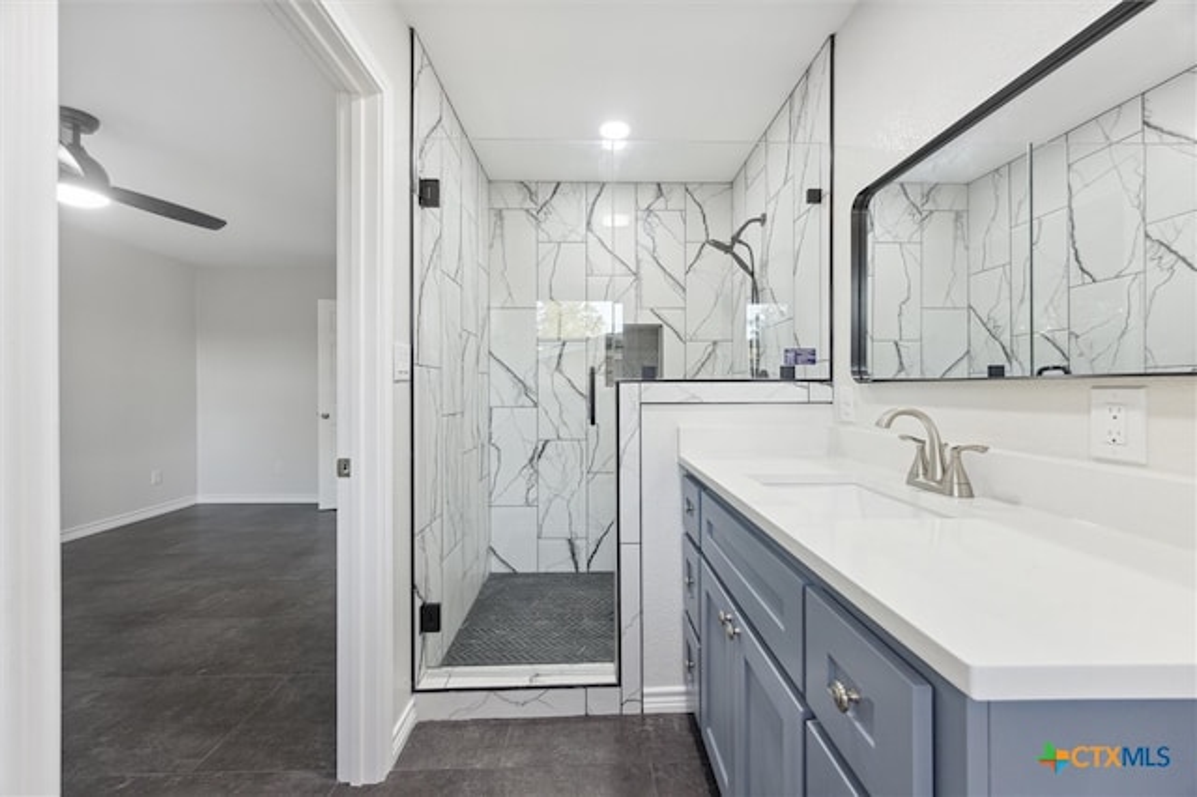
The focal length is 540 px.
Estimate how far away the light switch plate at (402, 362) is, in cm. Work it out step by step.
Edge pixels: (401, 343), (401, 382)
True size: about 12.8 cm
Apparent size = 382 - 343 = 39 px
Distance = focal length * true size / apparent size = 540 * 12.8 / 39 = 177.2 cm
